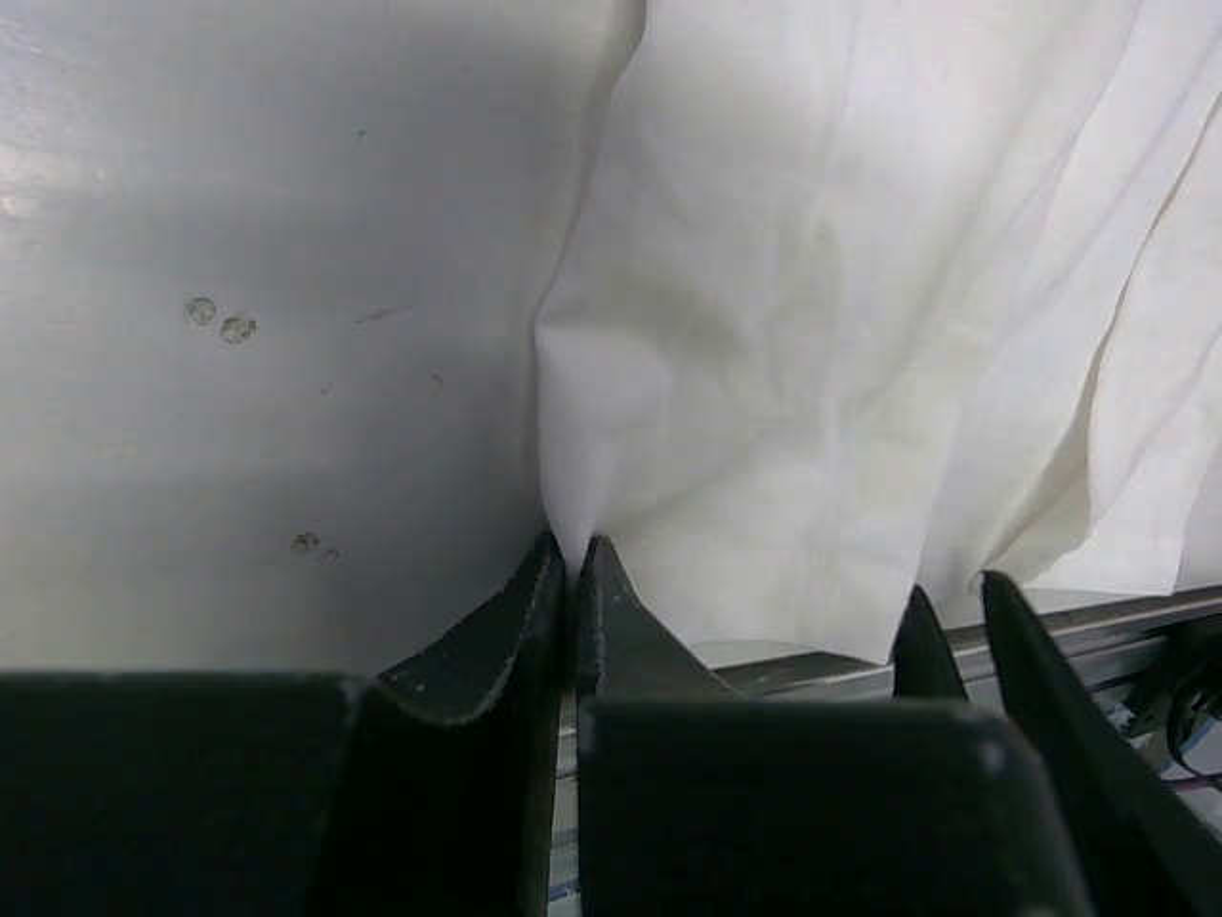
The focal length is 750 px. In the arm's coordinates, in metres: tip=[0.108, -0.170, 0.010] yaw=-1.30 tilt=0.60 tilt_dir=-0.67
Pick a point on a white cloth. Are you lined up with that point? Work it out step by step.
White cloth: at (867, 218)
Going straight down, the gripper lands at: (570, 541)
Offset right in the picture ≈ 0.063 m
Offset up in the picture ≈ 0.059 m
Picture right, in the arm's axes = (cos(yaw), sin(yaw)) = (cos(-1.30), sin(-1.30)) = (0.267, -0.964)
Picture up, in the arm's axes = (-sin(yaw), cos(yaw)) = (0.964, 0.267)
Move = offset right × picture right + offset up × picture up = 0.063 × (0.267, -0.964) + 0.059 × (0.964, 0.267) = (0.074, -0.045) m
Goal = tip + move = (0.108, -0.170) + (0.074, -0.045) = (0.182, -0.215) m
Length of the move = √(0.074² + (-0.045)²) = 0.087 m
Lined up (within 0.02 m)? 0.087 ≥ 0.02, so no
